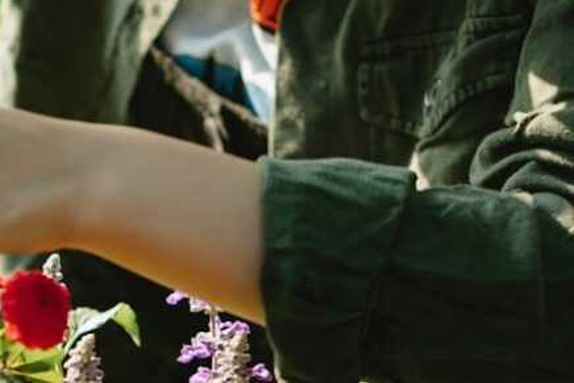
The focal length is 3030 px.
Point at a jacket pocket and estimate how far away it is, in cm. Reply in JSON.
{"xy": [436, 73], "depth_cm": 173.4}
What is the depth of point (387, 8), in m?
1.749
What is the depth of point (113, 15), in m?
1.999
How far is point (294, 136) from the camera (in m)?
1.801
